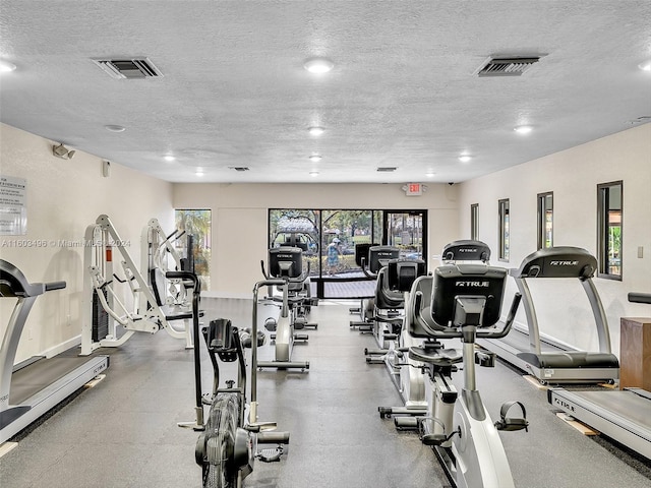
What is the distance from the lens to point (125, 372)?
4730 millimetres

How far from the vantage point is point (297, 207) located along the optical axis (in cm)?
974

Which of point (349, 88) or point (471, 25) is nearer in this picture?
point (471, 25)

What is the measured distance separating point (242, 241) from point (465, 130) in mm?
6244

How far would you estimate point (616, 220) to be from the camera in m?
4.80

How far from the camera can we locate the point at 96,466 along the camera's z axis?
286cm

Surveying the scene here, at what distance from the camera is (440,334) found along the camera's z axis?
257 centimetres

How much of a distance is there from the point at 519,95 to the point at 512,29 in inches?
48.2

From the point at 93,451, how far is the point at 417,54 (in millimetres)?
3342

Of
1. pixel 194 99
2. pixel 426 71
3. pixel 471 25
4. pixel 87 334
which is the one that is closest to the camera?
pixel 471 25

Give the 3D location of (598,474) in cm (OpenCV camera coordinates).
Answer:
(172, 145, 279)

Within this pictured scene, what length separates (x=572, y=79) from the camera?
3.03 metres

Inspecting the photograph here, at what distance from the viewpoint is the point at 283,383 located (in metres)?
4.41

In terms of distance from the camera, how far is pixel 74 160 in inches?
223

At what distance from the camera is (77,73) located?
290 cm

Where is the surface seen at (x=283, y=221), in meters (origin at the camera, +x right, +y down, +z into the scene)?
(-0.94, -0.51, 9.91)

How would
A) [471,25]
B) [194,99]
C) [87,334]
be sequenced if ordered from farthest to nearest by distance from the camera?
[87,334]
[194,99]
[471,25]

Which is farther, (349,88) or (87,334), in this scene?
(87,334)

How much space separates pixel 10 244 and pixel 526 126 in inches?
208

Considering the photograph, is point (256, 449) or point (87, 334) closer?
point (256, 449)

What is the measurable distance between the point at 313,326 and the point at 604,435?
4.26 metres

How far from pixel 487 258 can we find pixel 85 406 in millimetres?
5251

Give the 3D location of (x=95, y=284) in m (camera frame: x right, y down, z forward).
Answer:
(-2.76, 0.48, 5.30)
